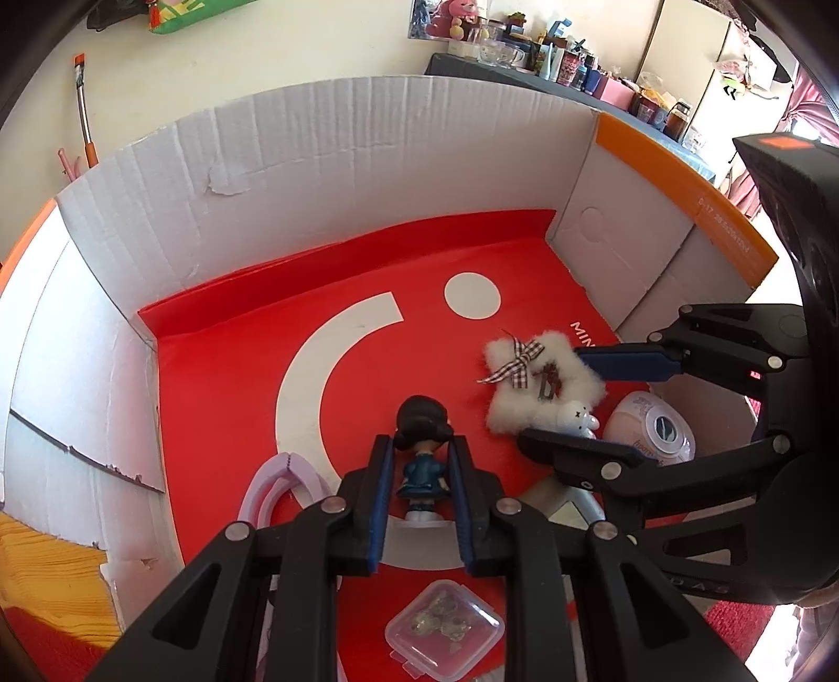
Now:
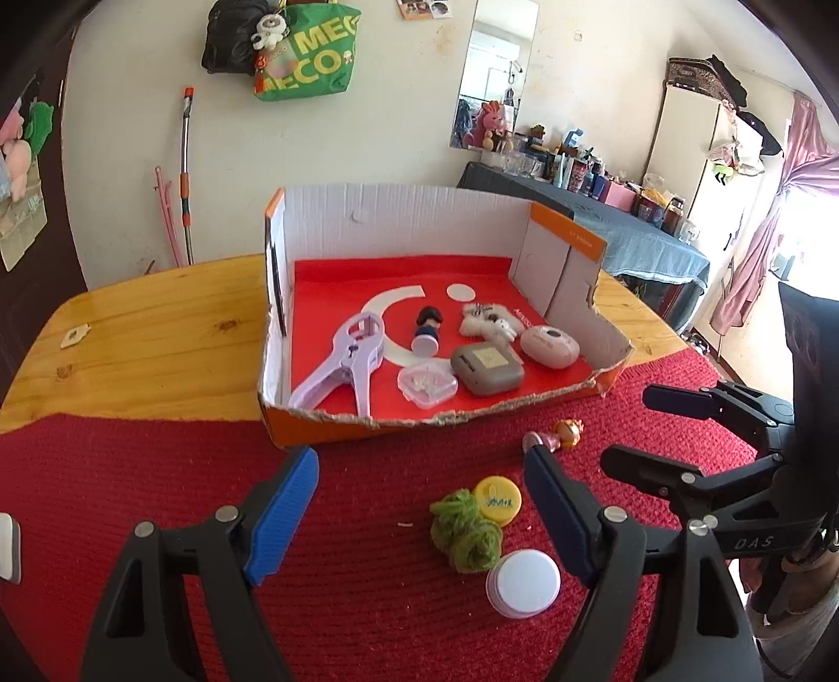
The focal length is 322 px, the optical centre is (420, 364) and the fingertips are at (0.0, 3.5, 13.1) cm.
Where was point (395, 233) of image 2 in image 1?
[316, 195]
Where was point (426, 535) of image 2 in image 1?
out of view
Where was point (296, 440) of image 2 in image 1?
out of view
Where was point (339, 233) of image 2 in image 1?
[194, 233]
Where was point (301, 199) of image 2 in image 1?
[91, 197]
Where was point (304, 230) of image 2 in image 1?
[125, 253]
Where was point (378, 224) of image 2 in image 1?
[275, 187]
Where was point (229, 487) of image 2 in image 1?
out of view
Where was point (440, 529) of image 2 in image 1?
out of view
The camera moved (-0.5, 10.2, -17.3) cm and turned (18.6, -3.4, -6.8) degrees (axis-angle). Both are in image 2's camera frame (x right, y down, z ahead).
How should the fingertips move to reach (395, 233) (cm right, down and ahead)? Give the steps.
In image 1: (316, 195)
Lens distortion: significant, but it mostly cancels in the depth
Corrected for the turn = (316, 195) rotated by (-18.6, 3.4, 6.8) degrees = (359, 305)
Shift in y = 305 − 233 = 72 px
Pixels from centre = 305 − 364 = -59 px
Depth = (focal length × move down − pixels from centre × move ahead) ÷ shift = (322 × 10.2 − (-59) × (-17.3)) ÷ 72 = (3284.4 − 1020.7) ÷ 72 = 2263.7 ÷ 72 = 31.4 cm
Right of the camera ≈ -2.6 cm
Down from the camera ≈ -13.6 cm
From the fingertips = (right, down, depth) − fingertips = (-2.6, -13.6, 31.4) − (0.0, 3.5, 13.1) = (-2.6, -17.1, 18.3) cm
Between the fingers? no
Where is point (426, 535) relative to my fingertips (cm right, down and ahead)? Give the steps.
In image 1: out of view, so can't triangulate
Depth by eye ≈ 15.6 cm
Right of the camera ≈ 0.3 cm
Down from the camera ≈ 9.2 cm
From the fingertips = (right, down, depth) − fingertips = (0.3, 9.2, 15.6) − (0.0, 3.5, 13.1) = (0.3, 5.7, 2.5) cm
Between the fingers? no
